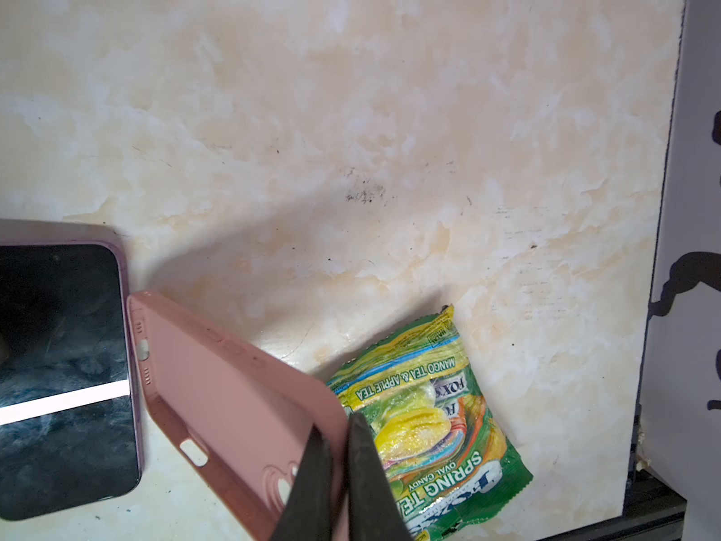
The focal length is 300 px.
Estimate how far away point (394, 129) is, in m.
0.199
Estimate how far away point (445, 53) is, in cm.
19.9
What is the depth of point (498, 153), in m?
0.216
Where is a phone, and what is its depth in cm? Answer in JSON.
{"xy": [55, 408], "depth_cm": 17.2}
